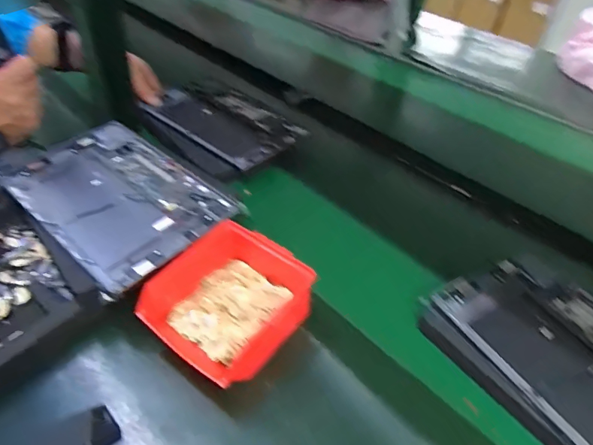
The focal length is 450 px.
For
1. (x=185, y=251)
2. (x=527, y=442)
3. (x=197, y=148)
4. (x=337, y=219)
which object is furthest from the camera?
(x=197, y=148)

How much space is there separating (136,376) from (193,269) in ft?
0.379

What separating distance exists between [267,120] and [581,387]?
55.7 cm

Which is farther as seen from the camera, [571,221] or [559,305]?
[571,221]

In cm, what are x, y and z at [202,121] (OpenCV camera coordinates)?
(-16.4, -17.6, 78.3)

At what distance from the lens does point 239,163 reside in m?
0.660

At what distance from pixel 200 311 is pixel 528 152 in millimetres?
683

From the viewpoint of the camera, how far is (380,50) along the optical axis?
1.045 metres

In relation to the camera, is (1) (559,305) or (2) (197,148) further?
(2) (197,148)

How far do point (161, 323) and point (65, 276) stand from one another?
133mm

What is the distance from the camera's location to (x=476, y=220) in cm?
74.7

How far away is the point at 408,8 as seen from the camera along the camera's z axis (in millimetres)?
939

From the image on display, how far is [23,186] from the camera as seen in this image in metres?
0.532

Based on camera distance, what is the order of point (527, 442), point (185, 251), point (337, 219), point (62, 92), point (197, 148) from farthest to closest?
point (62, 92)
point (197, 148)
point (337, 219)
point (185, 251)
point (527, 442)

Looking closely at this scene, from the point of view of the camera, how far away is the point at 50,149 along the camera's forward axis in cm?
57.7

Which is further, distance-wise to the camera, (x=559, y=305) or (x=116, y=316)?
(x=559, y=305)

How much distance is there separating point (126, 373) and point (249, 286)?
0.478 ft

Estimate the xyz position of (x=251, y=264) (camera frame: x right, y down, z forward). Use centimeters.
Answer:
(-5.1, 4.7, 50.9)

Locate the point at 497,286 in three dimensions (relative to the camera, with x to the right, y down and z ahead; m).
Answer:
(0.219, 0.070, 0.493)

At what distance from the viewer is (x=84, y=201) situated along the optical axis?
516 millimetres

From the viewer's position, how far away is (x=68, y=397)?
1.302 ft

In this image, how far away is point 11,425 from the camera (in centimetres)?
37.8
